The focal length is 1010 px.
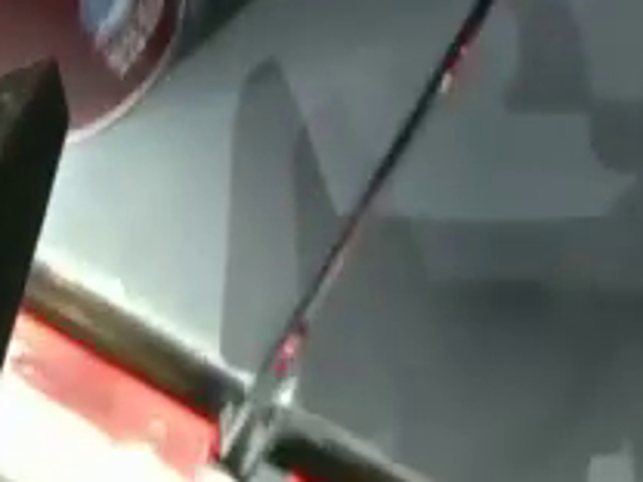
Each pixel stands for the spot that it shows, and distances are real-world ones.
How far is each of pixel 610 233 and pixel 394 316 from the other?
46 millimetres

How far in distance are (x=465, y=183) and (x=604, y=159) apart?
2.9 cm

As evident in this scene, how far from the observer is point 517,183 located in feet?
0.663

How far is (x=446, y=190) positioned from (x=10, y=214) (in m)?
0.110

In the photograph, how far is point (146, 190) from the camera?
0.206 m

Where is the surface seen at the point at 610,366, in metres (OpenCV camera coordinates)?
(0.056, 0.024, 0.197)

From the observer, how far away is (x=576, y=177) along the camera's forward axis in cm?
20.2

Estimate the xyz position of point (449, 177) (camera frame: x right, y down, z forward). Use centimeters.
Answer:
(2.6, -1.3, 20.3)

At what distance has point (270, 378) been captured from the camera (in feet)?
0.654

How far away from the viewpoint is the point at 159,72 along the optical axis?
20.7 centimetres

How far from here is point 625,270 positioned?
0.199 m

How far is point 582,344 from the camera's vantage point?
0.649ft

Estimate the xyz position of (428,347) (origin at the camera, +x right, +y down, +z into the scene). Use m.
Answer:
(0.021, 0.020, 0.199)

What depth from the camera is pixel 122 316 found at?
0.203 meters

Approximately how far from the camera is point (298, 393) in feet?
0.653
